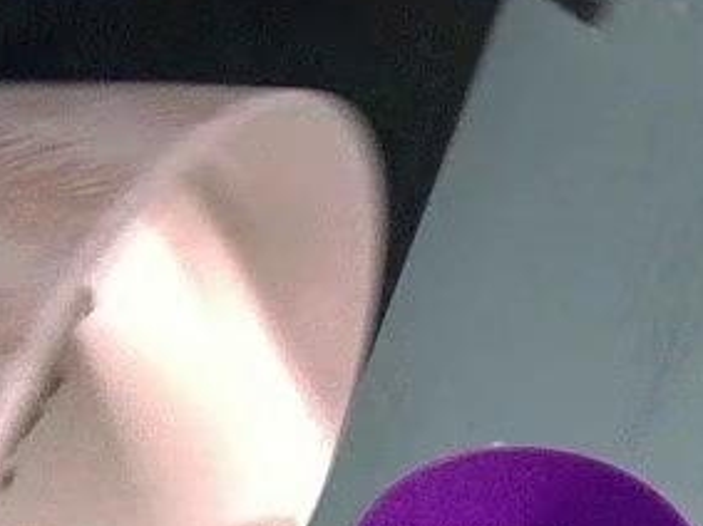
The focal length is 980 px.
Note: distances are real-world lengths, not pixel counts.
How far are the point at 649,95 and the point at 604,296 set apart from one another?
180mm

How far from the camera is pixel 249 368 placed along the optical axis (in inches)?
9.29

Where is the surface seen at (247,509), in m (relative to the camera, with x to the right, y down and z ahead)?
(-0.024, 0.058, 0.232)

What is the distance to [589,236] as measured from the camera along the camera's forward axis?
80.1cm

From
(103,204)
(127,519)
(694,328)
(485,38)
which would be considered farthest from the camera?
(694,328)

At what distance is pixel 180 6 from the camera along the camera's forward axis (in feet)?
0.873

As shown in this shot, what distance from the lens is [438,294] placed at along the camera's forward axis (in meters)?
0.823

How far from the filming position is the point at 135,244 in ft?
0.756

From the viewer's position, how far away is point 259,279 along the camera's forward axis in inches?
8.98

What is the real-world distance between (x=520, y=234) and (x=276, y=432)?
607 millimetres

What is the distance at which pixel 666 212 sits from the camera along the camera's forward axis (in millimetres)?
790

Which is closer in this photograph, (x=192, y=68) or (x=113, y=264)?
(x=113, y=264)

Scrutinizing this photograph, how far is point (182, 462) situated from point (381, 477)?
58.3cm

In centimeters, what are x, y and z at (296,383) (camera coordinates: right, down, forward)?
(-1.3, 2.9, 23.5)

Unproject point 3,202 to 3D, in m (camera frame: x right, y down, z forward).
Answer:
(-0.045, -0.008, 0.132)

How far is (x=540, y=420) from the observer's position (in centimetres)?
77.7

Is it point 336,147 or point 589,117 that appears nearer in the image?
point 336,147

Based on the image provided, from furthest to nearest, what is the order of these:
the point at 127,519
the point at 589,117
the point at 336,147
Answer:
the point at 589,117
the point at 127,519
the point at 336,147

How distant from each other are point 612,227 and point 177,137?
27.78 inches

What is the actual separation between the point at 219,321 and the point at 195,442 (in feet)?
0.097

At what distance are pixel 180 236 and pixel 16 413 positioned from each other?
0.375 ft

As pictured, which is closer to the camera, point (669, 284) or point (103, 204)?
point (103, 204)

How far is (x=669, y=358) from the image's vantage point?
762 millimetres
